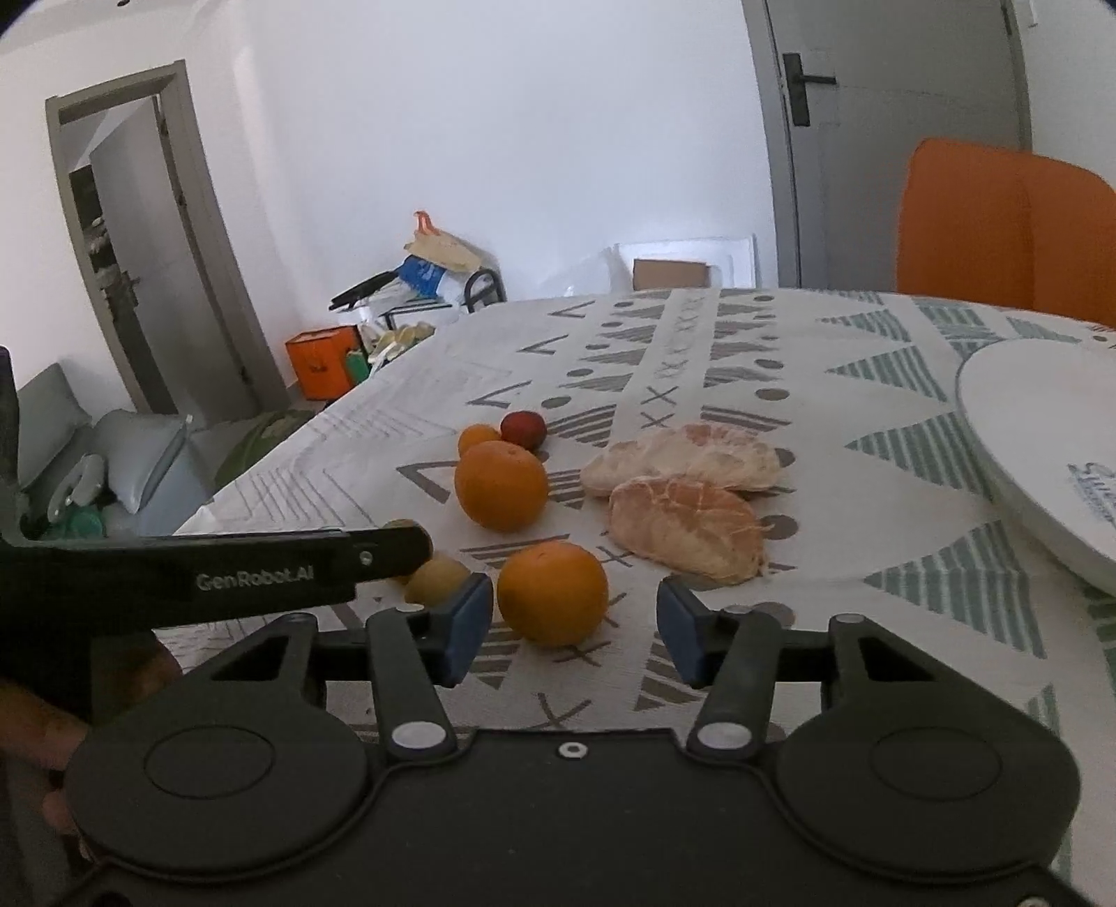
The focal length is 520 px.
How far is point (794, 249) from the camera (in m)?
1.415
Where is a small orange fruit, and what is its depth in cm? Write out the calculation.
Position in the image: (552, 590)
Edge pixels: (552, 541), (552, 646)
Size in pixels = 646 - 541 = 105 px
Actual size ≈ 3.5 cm
Distance from the camera = focal length * actual size / size in pixels = 520 * 3.5 / 105 = 17.3 cm
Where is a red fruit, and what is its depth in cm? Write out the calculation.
Position in the image: (524, 430)
Edge pixels: (503, 420), (545, 436)
Size in pixels = sqrt((545 - 503)^2 + (436 - 420)^2) = 45 px
Actual size ≈ 2.4 cm
Distance from the camera = focal length * actual size / size in pixels = 520 * 2.4 / 45 = 27.7 cm
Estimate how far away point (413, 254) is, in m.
1.771
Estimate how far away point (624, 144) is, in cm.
142.9
